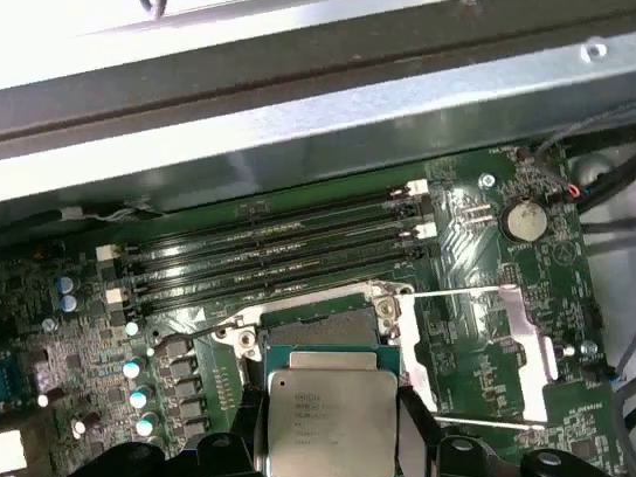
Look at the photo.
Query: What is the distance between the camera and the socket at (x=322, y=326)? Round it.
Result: 0.23 m.
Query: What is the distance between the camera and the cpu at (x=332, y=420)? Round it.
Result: 0.15 m.
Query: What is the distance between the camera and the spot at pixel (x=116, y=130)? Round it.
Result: 0.08 m.
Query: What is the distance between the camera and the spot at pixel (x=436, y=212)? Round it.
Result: 0.24 m.
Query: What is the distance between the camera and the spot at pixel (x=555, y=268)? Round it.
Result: 0.24 m.
